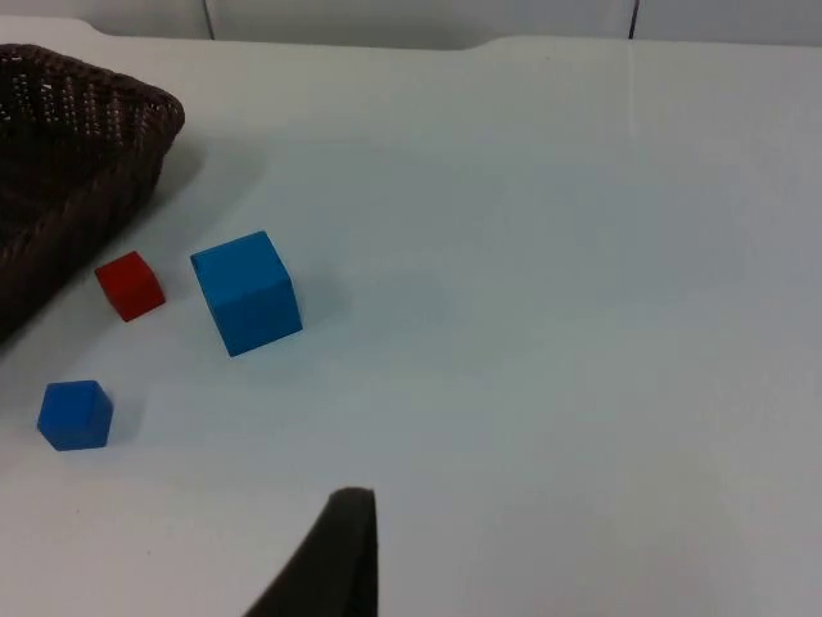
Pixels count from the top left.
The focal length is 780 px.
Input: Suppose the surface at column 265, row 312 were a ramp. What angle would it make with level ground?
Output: 90°
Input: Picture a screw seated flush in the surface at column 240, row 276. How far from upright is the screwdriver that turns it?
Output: 1°
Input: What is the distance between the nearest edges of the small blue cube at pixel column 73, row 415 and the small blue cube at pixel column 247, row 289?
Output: 72 mm
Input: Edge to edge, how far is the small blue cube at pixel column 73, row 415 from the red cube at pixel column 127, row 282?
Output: 69 mm
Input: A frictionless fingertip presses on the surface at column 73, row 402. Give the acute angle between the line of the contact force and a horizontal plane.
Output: 88°
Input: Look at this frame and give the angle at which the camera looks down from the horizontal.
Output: 48°
